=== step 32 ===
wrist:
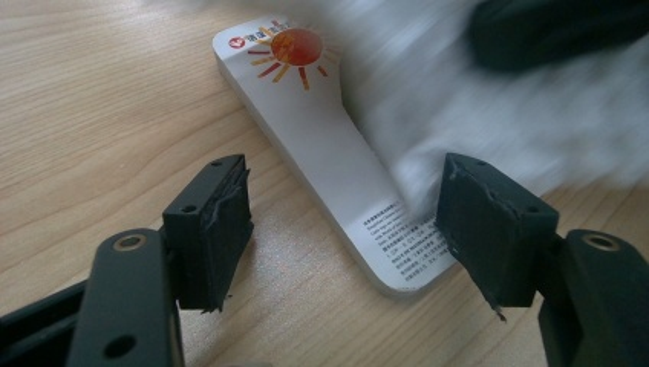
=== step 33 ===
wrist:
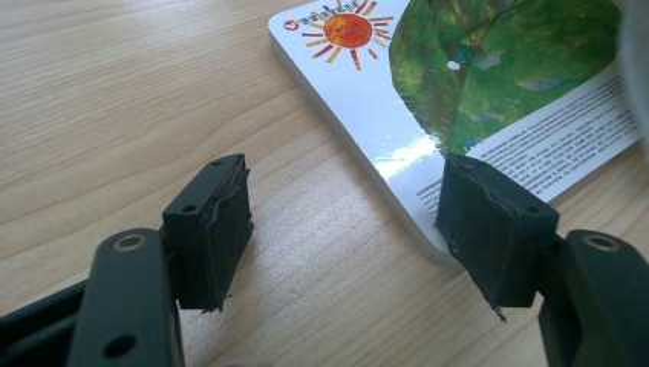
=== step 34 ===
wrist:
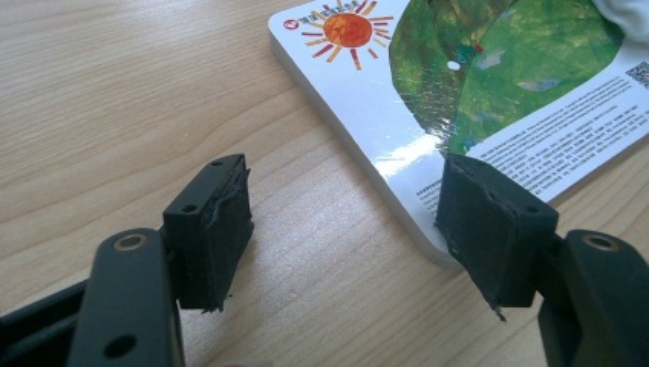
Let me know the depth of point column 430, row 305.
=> 104 millimetres.
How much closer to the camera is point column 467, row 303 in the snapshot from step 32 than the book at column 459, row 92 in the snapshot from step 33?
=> 28 millimetres.
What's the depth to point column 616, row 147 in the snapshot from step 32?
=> 96 millimetres.
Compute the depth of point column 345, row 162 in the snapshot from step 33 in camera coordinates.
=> 127 millimetres.
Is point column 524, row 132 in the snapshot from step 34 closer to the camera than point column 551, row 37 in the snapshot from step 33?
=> Yep.
